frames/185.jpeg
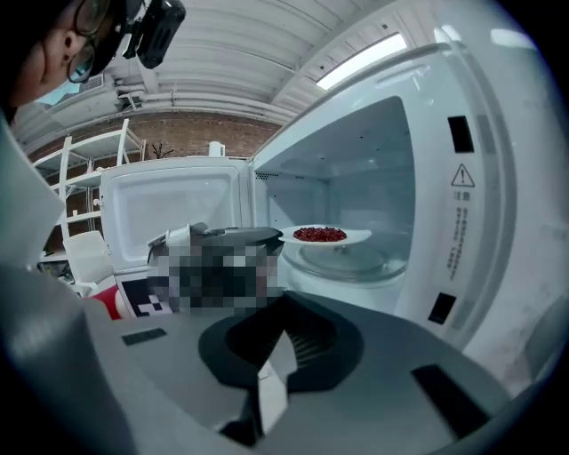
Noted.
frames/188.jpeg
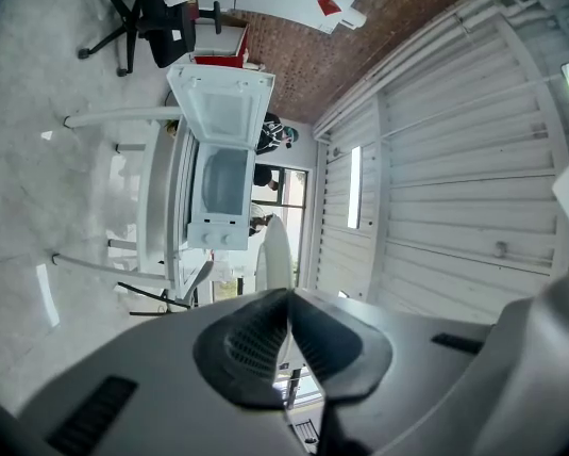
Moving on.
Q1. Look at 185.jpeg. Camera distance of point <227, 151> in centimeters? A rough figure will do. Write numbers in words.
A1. One hundred eighty-five centimetres

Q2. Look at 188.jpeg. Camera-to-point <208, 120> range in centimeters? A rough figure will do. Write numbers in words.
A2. Thirty-eight centimetres

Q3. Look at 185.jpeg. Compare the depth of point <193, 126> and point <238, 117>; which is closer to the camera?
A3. Point <193, 126>

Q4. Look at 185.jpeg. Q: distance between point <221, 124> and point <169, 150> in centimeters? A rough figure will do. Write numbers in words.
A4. Eighty-eight centimetres

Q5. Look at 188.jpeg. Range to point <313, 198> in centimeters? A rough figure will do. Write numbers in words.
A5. Three hundred forty-five centimetres

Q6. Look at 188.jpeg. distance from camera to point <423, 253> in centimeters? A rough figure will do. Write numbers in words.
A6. One hundred thirty-nine centimetres

